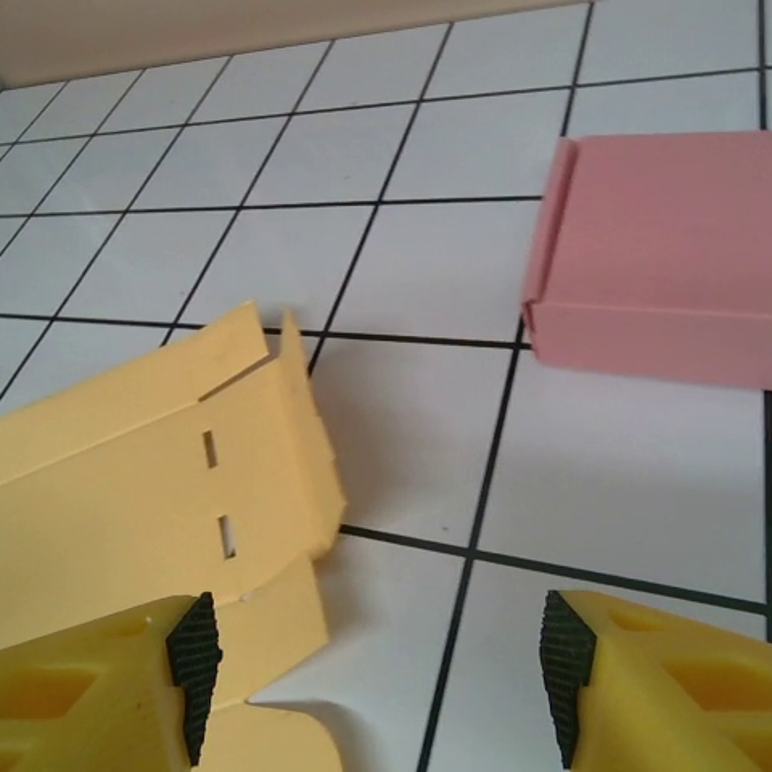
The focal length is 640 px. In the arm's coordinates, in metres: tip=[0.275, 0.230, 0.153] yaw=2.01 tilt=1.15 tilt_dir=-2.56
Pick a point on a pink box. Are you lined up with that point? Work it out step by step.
Pink box: pixel (706, 258)
Going straight down, the gripper lands at: (511, 764)
Error right in the picture ~ 0.103 m
Error up in the picture ~ 0.155 m
Picture right, in the arm's axes = (cos(yaw), sin(yaw)) = (cos(2.01), sin(2.01)) = (-0.425, 0.905)
Picture up, in the arm's axes = (-sin(yaw), cos(yaw)) = (-0.905, -0.425)
Move = error right * picture right + error up * picture up = 0.103 * (-0.425, 0.905) + 0.155 * (-0.905, -0.425) = (-0.184, 0.027) m
New position = tip + move = (0.275, 0.230) + (-0.184, 0.027) = (0.091, 0.257) m
Length of the move = sqrt((-0.184)**2 + 0.027**2) = 0.186 m
Lined up (within 0.02 m)? 0.186 >= 0.02, so no
